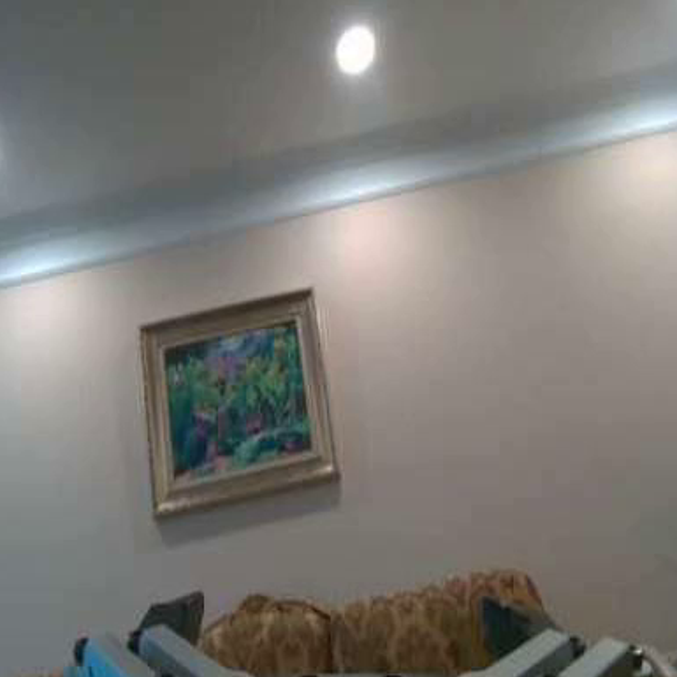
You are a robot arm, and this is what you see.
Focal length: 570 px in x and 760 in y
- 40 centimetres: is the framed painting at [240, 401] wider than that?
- yep
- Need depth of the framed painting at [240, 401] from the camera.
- 2454 millimetres
